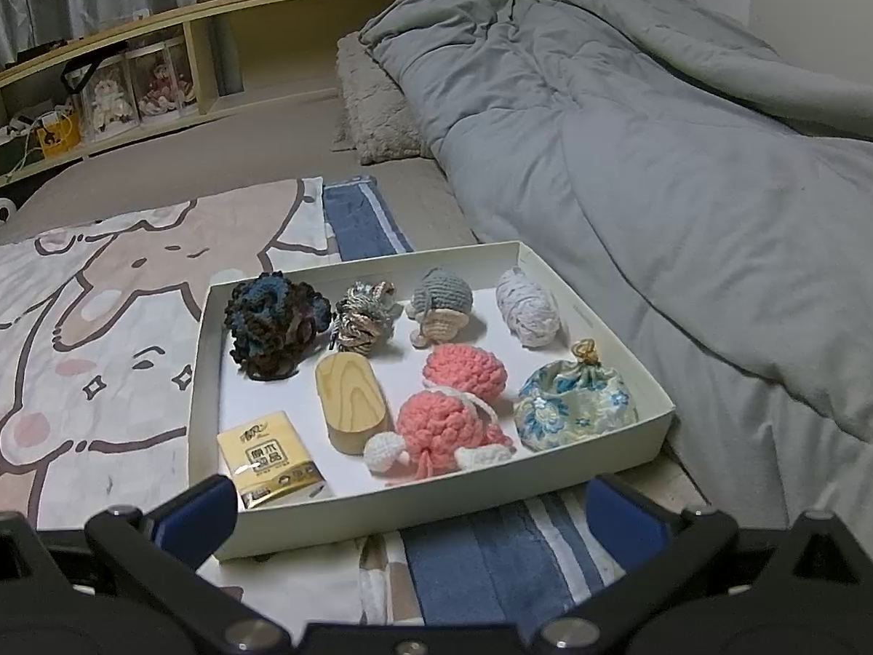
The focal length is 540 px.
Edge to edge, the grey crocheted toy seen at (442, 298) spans 5 cm.
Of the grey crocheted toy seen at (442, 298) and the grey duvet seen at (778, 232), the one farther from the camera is the grey crocheted toy.
